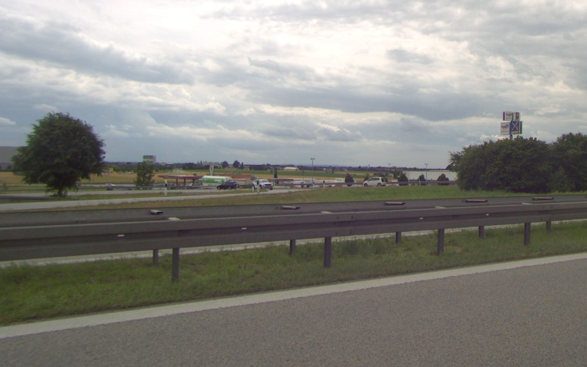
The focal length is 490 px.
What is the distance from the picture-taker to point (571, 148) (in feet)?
143

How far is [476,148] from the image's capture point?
48822 mm

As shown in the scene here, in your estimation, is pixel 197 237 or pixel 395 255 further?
pixel 395 255

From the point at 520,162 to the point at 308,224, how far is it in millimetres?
45387

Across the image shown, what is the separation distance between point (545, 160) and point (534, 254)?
44304mm

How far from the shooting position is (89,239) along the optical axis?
17.2ft

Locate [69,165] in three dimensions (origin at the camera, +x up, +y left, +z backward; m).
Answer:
(1.64, 19.81, -46.39)

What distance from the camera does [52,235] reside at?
5113 millimetres

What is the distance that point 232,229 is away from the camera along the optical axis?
232 inches

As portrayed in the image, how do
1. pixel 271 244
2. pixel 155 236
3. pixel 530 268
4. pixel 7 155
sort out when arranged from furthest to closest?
pixel 7 155 → pixel 271 244 → pixel 530 268 → pixel 155 236

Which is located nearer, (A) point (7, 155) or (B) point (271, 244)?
(B) point (271, 244)

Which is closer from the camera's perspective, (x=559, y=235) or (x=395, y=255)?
(x=395, y=255)

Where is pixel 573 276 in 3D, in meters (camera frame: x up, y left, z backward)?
(-1.13, -3.53, -5.89)

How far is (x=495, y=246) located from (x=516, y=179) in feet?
137

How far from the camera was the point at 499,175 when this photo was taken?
154 ft

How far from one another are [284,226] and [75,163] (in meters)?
45.6

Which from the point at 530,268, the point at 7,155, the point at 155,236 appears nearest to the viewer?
the point at 155,236

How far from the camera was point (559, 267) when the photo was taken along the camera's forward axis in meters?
6.32

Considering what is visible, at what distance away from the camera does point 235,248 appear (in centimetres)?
807

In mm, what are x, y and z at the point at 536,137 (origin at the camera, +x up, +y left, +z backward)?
(4233, -23626, -45324)

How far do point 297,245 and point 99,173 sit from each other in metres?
46.5

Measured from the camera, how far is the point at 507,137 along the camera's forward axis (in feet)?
154

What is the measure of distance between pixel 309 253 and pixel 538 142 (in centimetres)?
4525
